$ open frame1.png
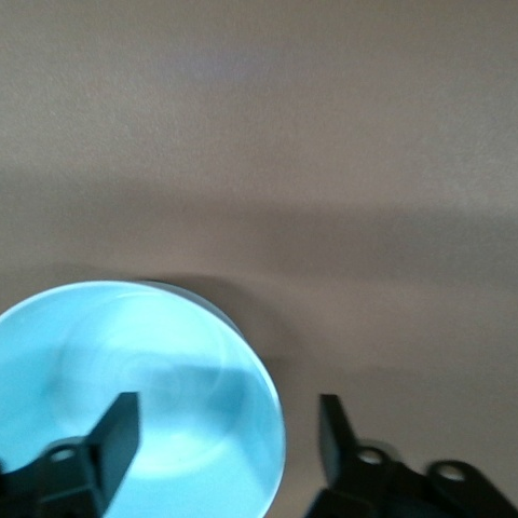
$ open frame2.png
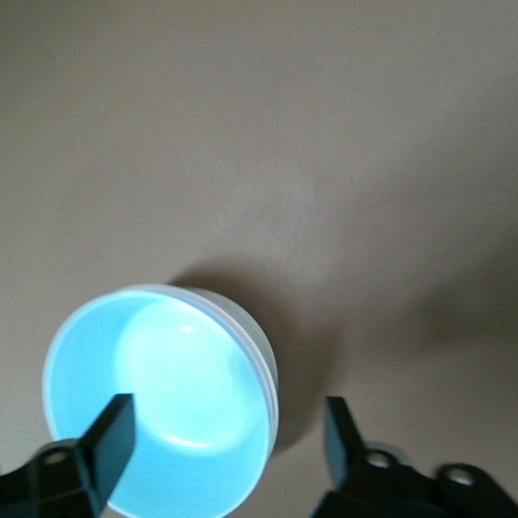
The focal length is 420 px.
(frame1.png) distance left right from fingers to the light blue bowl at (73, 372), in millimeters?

70 mm left to line up with the light blue bowl at (73, 372).

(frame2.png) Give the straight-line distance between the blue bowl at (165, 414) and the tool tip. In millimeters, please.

About 95 mm.

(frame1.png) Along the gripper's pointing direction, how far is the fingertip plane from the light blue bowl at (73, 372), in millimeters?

About 20 mm.

